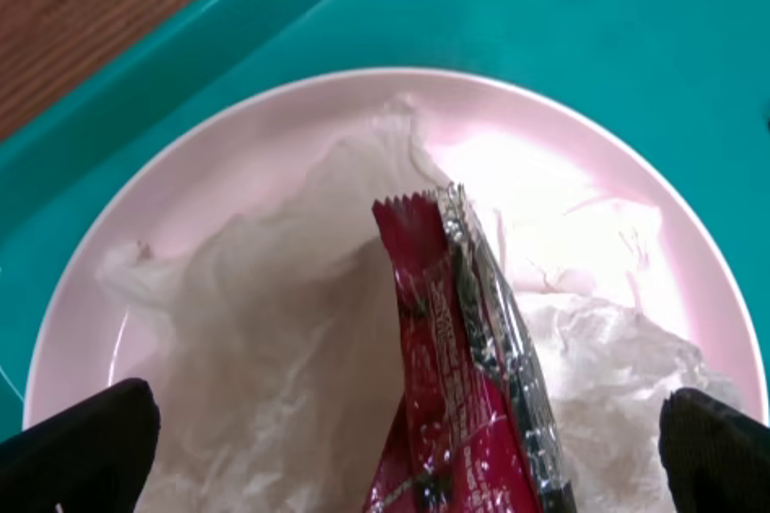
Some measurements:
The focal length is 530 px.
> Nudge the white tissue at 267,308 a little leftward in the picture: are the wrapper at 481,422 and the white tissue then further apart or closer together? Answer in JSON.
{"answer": "further apart"}
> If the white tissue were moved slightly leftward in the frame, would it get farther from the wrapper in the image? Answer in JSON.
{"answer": "yes"}
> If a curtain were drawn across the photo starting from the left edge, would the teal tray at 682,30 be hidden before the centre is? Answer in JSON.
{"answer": "no"}
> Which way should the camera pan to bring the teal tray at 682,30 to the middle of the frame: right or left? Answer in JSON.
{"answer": "right"}
